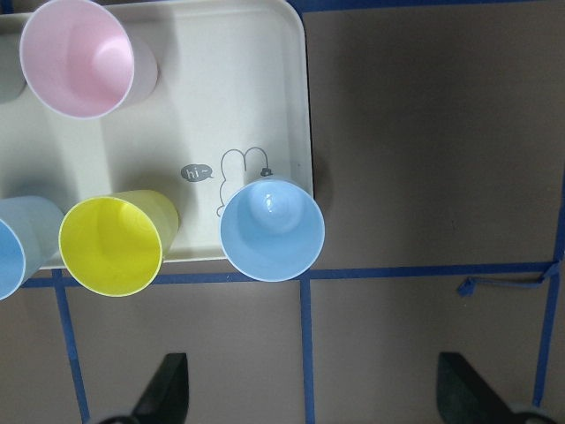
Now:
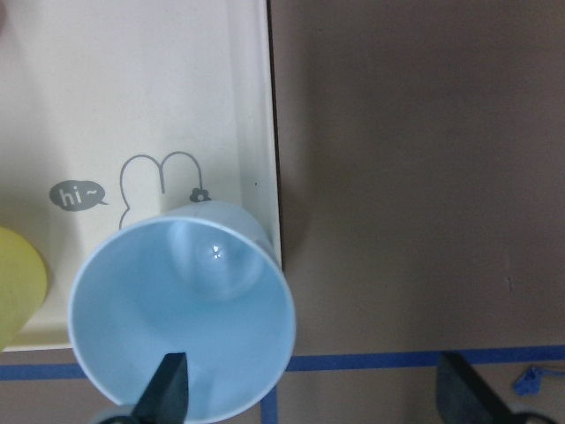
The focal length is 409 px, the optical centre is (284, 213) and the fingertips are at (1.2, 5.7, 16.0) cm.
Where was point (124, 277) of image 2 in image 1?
[234, 215]
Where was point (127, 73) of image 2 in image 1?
[226, 103]
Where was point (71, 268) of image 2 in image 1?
[191, 214]
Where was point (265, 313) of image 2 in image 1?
[307, 235]
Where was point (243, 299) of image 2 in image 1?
[292, 232]
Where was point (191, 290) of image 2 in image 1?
[262, 227]
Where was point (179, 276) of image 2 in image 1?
[255, 219]
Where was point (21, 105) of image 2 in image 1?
[167, 122]
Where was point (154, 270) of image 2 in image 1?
[244, 214]
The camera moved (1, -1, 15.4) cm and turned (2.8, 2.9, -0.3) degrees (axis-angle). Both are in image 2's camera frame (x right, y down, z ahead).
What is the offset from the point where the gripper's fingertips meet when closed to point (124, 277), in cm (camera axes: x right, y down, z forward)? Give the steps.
In image 1: (234, 215)
Lens distortion: small
Corrected for the turn = (234, 215) rotated by (-2.8, -2.9, 0.3) degrees = (213, 235)
Shift in x = 213 - 124 = 89 px
Pixels from centre = 213 - 284 = -71 px
Depth = (focal length * move right - pixels from centre * move ahead) / shift = (409 * 1 - (-71) * 15.4) / 89 = (409 - (-1093.4)) / 89 = 1502.4 / 89 = 16.9 cm
Right of the camera = (x - centre x) * depth / focal length = (124 - 284) * 16.9 / 409 = -6.6 cm
Down from the camera = (y - centre y) * depth / focal length = (277 - 213) * 16.9 / 409 = 2.6 cm
From the fingertips = (right, down, depth) - fingertips = (-6.6, 2.6, 16.9) - (1.2, 5.7, 16.0) = (-7.8, -3.1, 0.9) cm
If I closed now, would that point be between the fingertips? no
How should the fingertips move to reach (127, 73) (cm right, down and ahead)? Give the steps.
In image 1: (226, 103)
Lens distortion: small
Corrected for the turn = (226, 103) rotated by (-2.8, -2.9, 0.3) degrees = (206, 123)
Shift in x = 206 - 127 = 79 px
Pixels from centre = 206 - 284 = -78 px
Depth = (focal length * move right - pixels from centre * move ahead) / shift = (409 * 1 - (-78) * 15.4) / 79 = (409 - (-1201.2)) / 79 = 1610.2 / 79 = 20.4 cm
Right of the camera = (x - centre x) * depth / focal length = (127 - 284) * 20.4 / 409 = -7.8 cm
Down from the camera = (y - centre y) * depth / focal length = (73 - 213) * 20.4 / 409 = -7.0 cm
From the fingertips = (right, down, depth) - fingertips = (-7.8, -7.0, 20.4) - (1.2, 5.7, 16.0) = (-9.0, -12.7, 4.4) cm
If I closed now, would that point be between the fingertips? no
